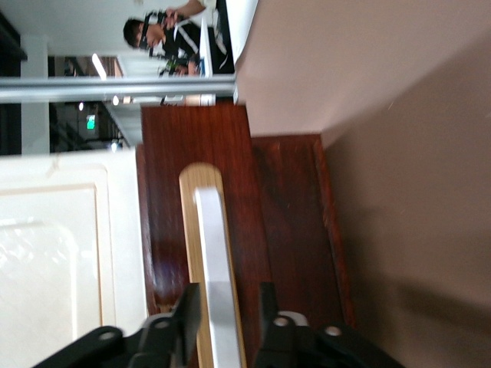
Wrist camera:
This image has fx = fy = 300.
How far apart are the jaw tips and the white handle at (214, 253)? approx 19mm
